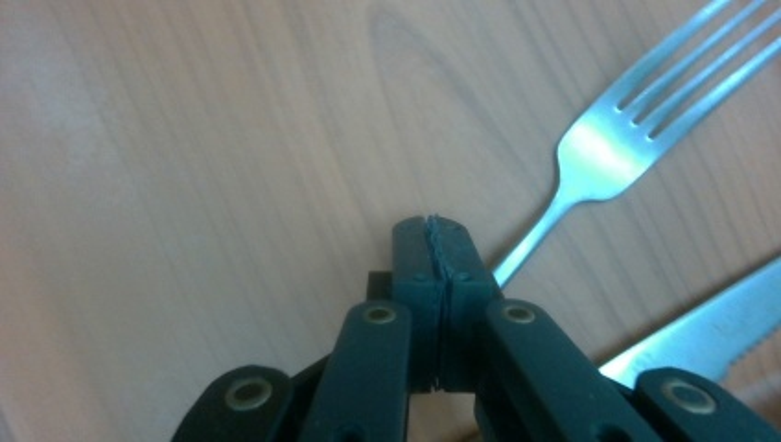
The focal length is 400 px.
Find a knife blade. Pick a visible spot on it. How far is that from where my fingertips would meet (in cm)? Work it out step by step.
Where the fingertips would meet: at (421, 251), depth ≈ 11.2 cm
Knife blade: at (719, 323), depth ≈ 11.0 cm
Ahead = object depth − fingertip depth = 11.0 − 11.2 = -0.2 cm
Right of the fingertips ≈ 8.2 cm
Down from the fingertips ≈ 2.0 cm
Straight-line distance = √(ahead² + right² + down²) = √((-0.2)² + 8.2² + 2.0²) = 8.4 cm
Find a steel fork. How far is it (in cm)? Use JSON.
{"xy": [597, 139], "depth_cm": 11.3}
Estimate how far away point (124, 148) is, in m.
0.112
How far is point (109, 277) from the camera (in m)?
0.111
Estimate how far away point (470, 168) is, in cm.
11.3
